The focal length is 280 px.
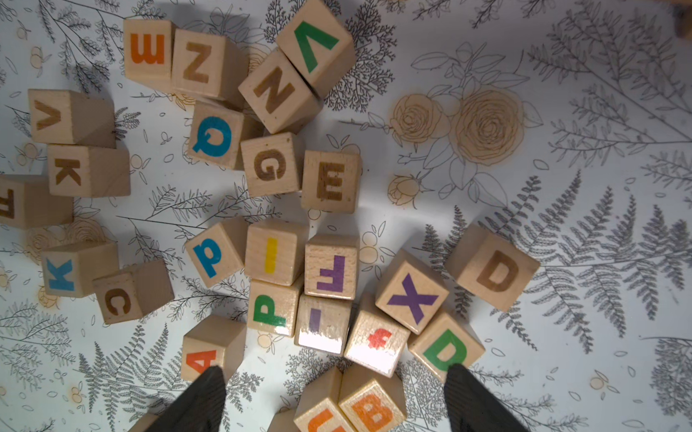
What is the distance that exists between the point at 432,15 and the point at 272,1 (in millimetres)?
95

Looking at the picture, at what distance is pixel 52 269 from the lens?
0.172 meters

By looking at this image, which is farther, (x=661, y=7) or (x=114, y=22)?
(x=114, y=22)

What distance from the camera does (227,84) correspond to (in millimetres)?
155

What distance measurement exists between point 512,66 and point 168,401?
31.9cm

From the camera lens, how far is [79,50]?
184 millimetres

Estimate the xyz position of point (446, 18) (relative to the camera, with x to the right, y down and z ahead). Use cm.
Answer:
(5.5, -10.3, 16.2)

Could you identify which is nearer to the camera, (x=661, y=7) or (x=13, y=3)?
(x=661, y=7)

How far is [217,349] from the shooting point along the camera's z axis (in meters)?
0.167

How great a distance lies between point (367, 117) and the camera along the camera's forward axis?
0.564 feet

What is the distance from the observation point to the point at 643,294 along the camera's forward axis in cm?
16.9

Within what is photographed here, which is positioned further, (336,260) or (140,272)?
(140,272)

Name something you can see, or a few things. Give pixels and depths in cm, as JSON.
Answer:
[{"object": "letter blocks", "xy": [273, 250], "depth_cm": 15.6}]

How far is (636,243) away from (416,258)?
121 mm

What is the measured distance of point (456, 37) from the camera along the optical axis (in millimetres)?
163

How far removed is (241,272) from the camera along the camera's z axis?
191 millimetres

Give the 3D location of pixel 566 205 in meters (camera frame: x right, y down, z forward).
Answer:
(0.125, -0.006, 0.168)

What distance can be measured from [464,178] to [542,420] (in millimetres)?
153
